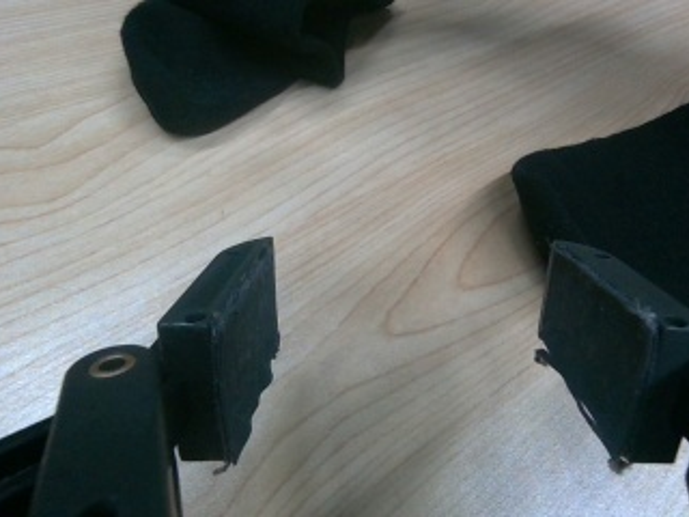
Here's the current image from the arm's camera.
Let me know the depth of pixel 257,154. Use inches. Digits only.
6.4
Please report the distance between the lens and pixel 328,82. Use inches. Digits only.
7.3
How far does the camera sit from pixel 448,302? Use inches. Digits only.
5.4
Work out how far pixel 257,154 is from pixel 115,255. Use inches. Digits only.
2.2
